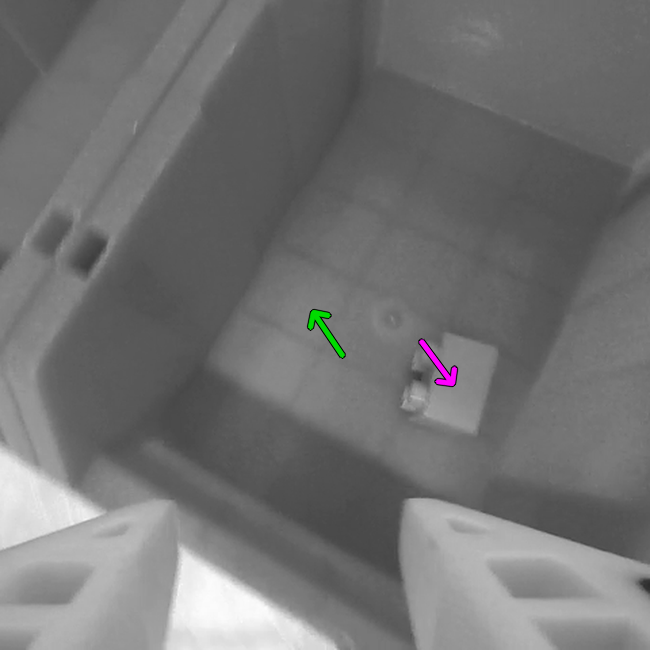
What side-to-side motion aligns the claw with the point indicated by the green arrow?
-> Right 0.5in
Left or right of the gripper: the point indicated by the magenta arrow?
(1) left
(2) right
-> (2) right
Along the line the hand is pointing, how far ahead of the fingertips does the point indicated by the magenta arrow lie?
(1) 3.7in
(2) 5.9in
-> (1) 3.7in
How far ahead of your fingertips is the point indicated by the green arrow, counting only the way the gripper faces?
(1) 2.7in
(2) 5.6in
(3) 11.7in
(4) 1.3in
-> (2) 5.6in
